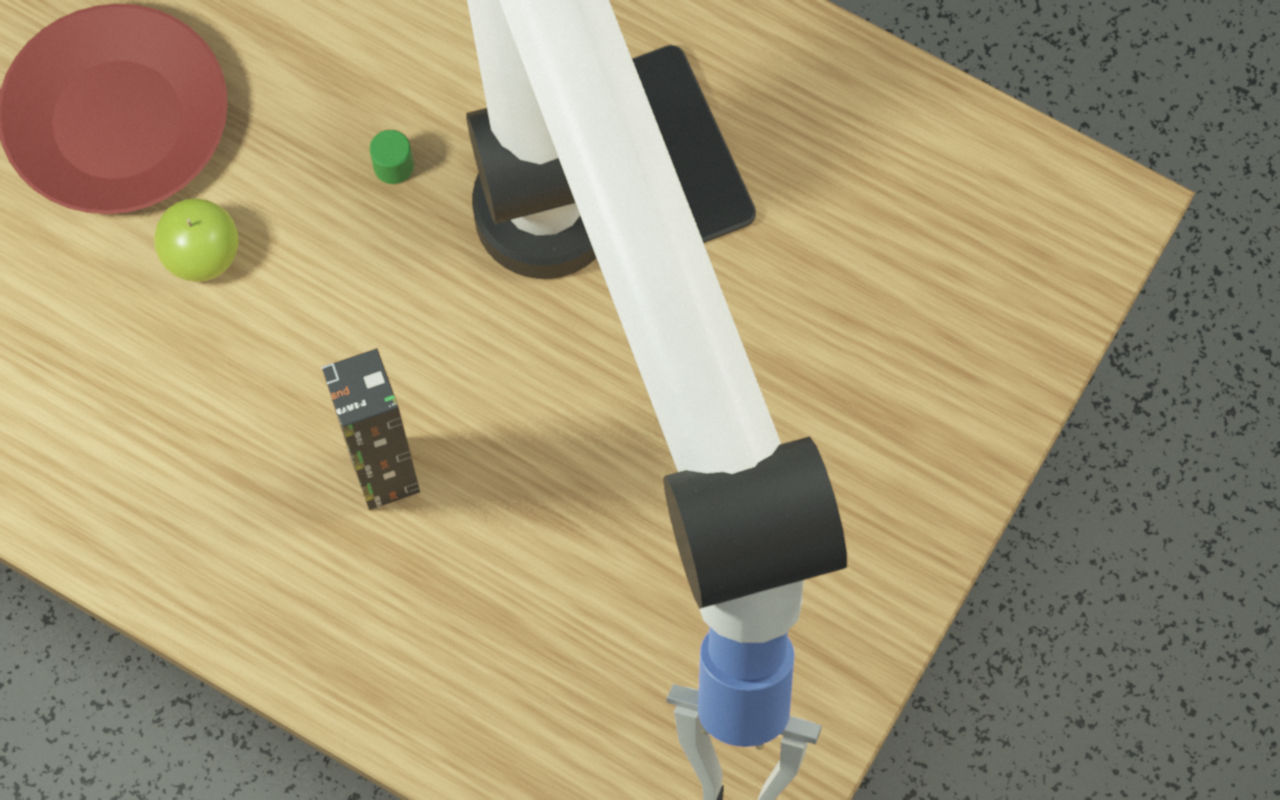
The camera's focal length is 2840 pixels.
- Tell me the distance between the camera and the plate seen at (112, 108). Roughly is fine.
- 210 centimetres.
- Estimate how far from the lens the cylinder seen at (391, 156) is. Roughly is fine.
- 206 centimetres.
- Camera-to-box seen at (372, 428) range? Roughly is fine.
- 185 centimetres.
- In this picture, how far from the camera is the spot at pixel (772, 246)? Roughly is fine.
- 207 centimetres.
- What's the distance to the spot at pixel (1030, 241) from the camera position? Roughly is fine.
- 207 centimetres.
- In this image, is the spot at pixel (636, 56) over 100 centimetres away from the camera?
- Yes.
